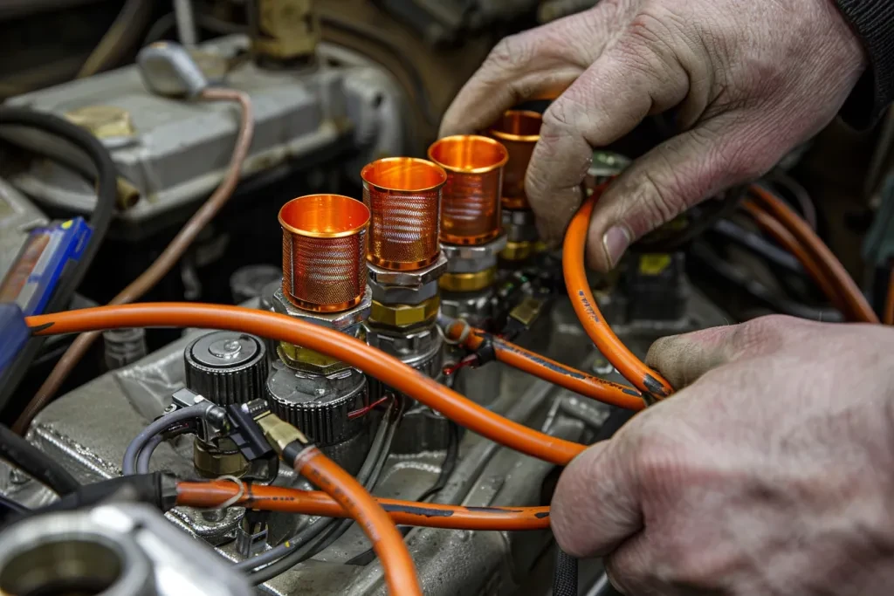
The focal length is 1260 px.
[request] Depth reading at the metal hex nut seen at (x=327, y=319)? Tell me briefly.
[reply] 42.0 cm, roughly.
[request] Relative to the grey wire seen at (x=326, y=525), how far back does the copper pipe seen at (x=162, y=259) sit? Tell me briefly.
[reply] Depth difference is 13.3 cm.
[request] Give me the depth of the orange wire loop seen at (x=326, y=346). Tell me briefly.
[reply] 39.6 cm.
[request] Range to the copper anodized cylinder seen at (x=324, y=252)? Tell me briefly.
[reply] 40.8 cm from the camera.
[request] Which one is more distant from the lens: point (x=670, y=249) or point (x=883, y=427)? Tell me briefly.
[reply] Probably point (x=670, y=249).
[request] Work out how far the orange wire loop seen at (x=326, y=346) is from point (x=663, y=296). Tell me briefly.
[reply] Around 24.0 cm.
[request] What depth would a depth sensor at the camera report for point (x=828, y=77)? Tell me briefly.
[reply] Around 51.6 cm.
